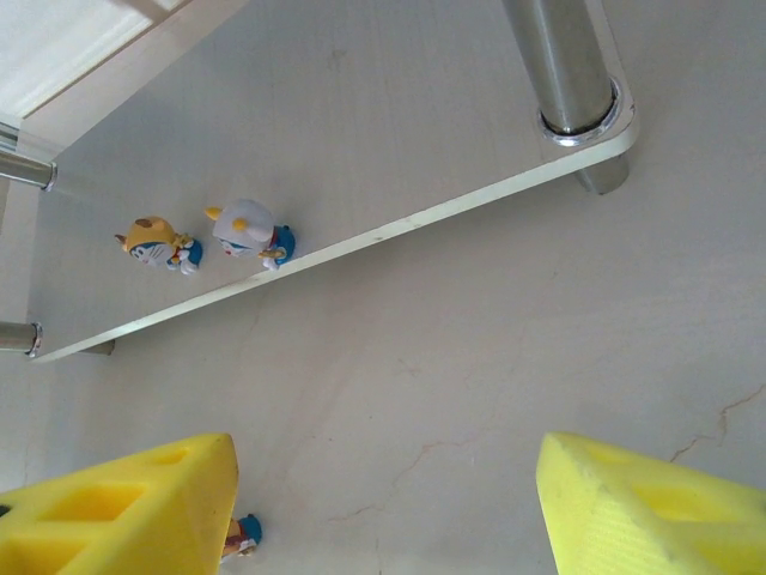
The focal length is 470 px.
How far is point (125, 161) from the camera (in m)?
0.38
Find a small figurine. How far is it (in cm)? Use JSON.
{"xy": [245, 230], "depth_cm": 21.9}
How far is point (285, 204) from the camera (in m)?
0.26
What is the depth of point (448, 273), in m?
0.27
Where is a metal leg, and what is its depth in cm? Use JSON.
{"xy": [578, 96], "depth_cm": 16.1}
